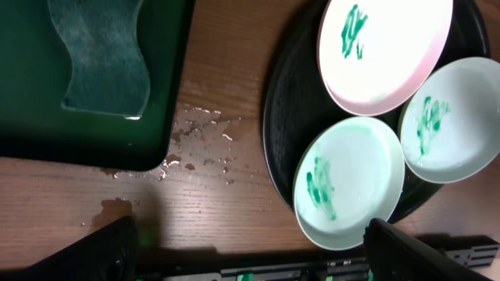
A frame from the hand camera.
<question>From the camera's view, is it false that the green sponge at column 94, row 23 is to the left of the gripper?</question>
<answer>no</answer>
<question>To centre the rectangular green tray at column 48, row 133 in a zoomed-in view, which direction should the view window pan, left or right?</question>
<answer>left</answer>
